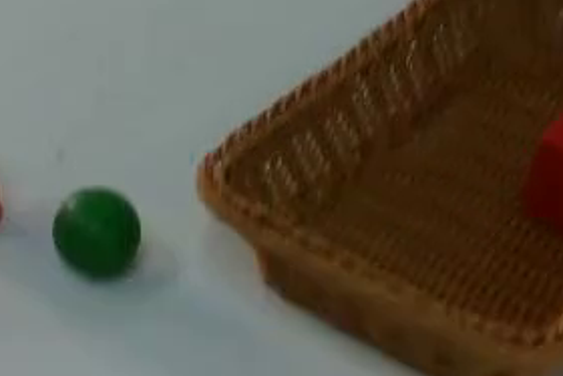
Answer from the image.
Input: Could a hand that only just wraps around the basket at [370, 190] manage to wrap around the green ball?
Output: Yes
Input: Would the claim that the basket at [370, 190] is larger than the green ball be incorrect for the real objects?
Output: No
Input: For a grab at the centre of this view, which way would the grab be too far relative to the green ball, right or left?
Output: Right
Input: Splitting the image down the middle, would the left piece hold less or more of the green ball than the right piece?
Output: More
